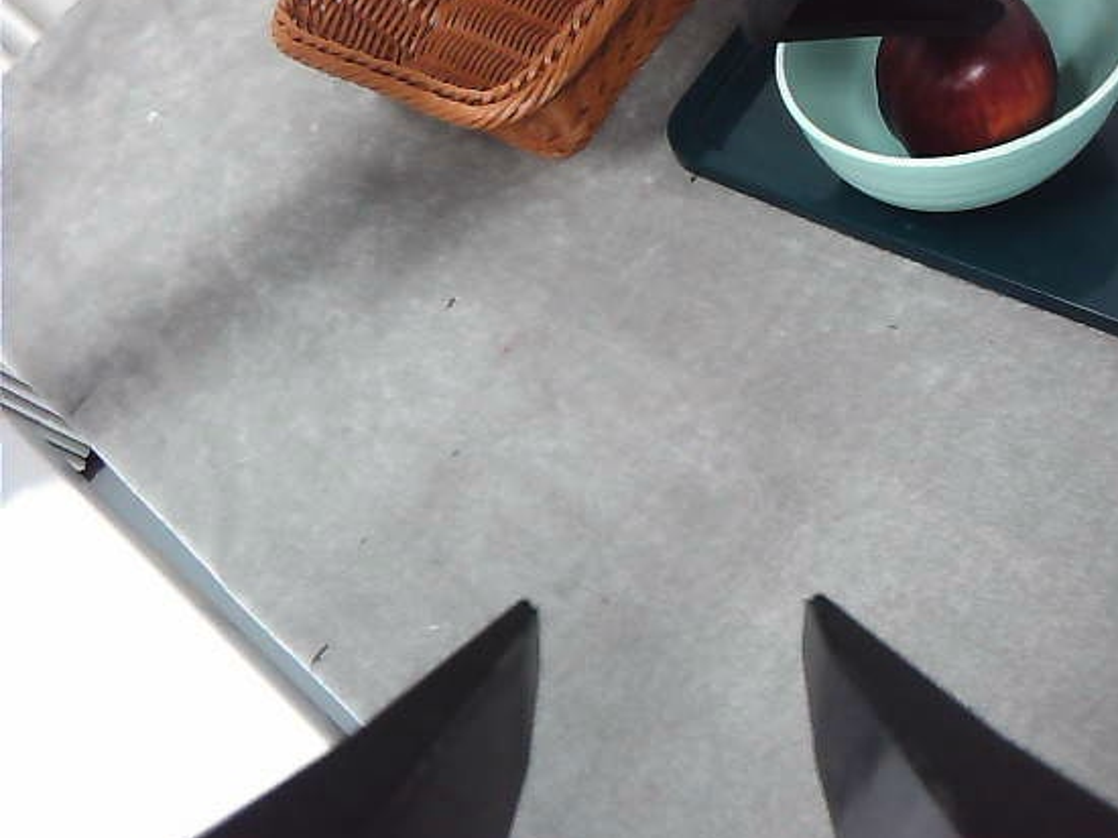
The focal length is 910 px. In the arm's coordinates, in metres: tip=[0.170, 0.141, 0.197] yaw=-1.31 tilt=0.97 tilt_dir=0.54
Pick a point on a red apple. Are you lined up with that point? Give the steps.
Red apple: pixel (968, 94)
Going straight down, the gripper lands at: (892, 812)
Error right in the picture ≈ 0.059 m
Error up in the picture ≈ 0.206 m
Picture right, in the arm's axes = (cos(yaw), sin(yaw)) = (cos(-1.31), sin(-1.31)) = (0.258, -0.966)
Picture up, in the arm's axes = (-sin(yaw), cos(yaw)) = (0.966, 0.258)
Move = error right × picture right + error up × picture up = 0.059 × (0.258, -0.966) + 0.206 × (0.966, 0.258) = (0.214, -0.004) m
Target = tip + move = (0.170, 0.141) + (0.214, -0.004) = (0.384, 0.137) m
Distance to move = √(0.214² + (-0.004)²) = 0.214 m
Lined up (within 0.02 m)? 0.214 ≥ 0.02, so no
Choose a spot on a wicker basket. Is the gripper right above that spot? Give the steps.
Wicker basket: pixel (521, 86)
Going straight down, the gripper lands at: (892, 812)
Error right in the picture ≈ -0.104 m
Error up in the picture ≈ 0.263 m
Picture right, in the arm's axes = (cos(yaw), sin(yaw)) = (cos(-1.31), sin(-1.31)) = (0.258, -0.966)
Picture up, in the arm's axes = (-sin(yaw), cos(yaw)) = (0.966, 0.258)
Move = error right × picture right + error up × picture up = -0.104 × (0.258, -0.966) + 0.263 × (0.966, 0.258) = (0.227, 0.168) m
Target = tip + move = (0.170, 0.141) + (0.227, 0.168) = (0.397, 0.309) m
Distance to move = √(0.227² + 0.168²) = 0.282 m
Lined up (within 0.02 m)? 0.282 ≥ 0.02, so no
